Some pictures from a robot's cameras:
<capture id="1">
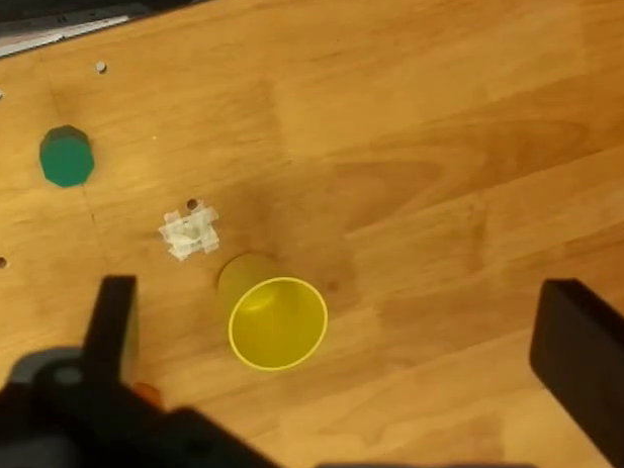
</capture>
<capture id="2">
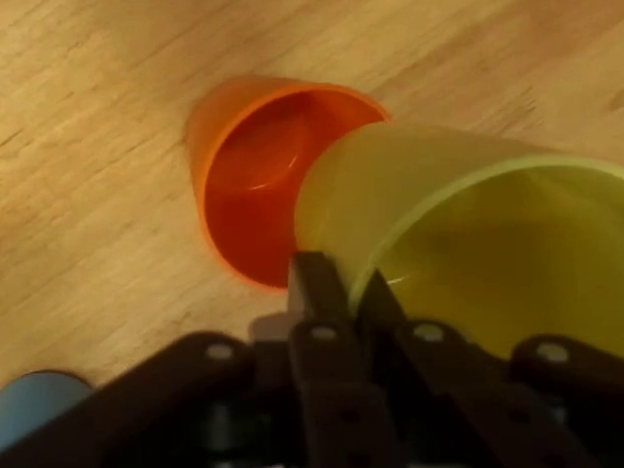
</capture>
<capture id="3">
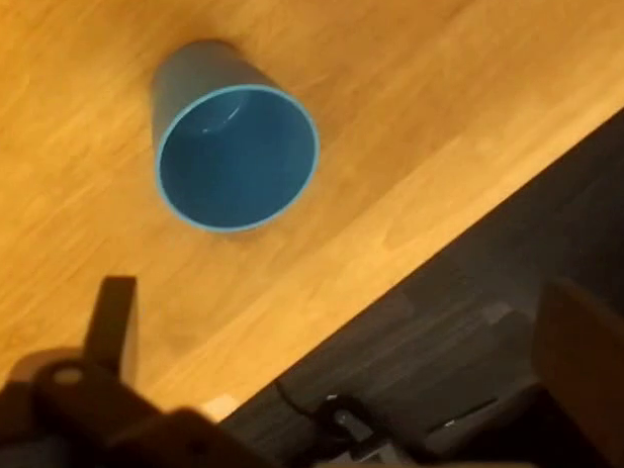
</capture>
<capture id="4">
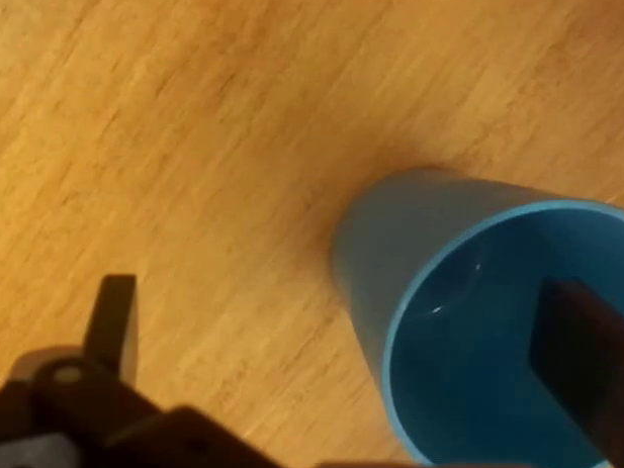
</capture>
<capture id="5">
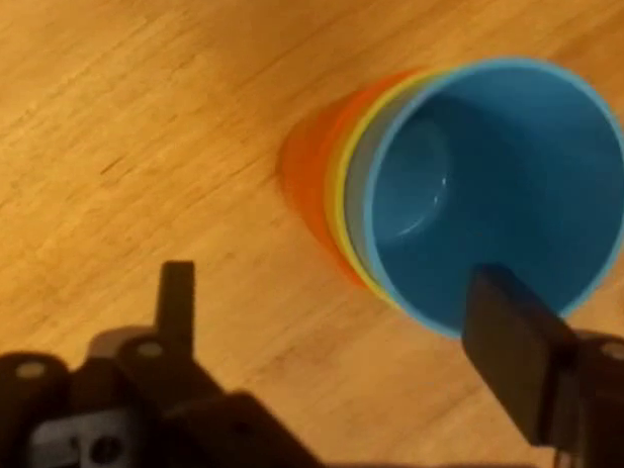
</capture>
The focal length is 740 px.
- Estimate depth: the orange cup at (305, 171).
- 27.6 cm
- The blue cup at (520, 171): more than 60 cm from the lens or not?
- no
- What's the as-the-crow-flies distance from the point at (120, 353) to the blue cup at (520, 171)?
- 18.1 cm
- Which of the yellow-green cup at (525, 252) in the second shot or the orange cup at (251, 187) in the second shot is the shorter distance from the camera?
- the yellow-green cup
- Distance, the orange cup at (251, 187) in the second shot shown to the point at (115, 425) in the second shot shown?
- 24.5 cm
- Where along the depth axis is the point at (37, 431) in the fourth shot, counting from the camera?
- 10.7 cm
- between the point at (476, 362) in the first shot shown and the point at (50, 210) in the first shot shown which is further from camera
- the point at (476, 362) in the first shot shown
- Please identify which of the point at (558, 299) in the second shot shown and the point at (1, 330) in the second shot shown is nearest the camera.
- the point at (558, 299) in the second shot shown
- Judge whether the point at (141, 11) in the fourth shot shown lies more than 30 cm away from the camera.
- no
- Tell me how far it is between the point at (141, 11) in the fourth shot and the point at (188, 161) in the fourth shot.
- 5.0 cm
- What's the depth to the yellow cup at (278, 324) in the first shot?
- 62.3 cm
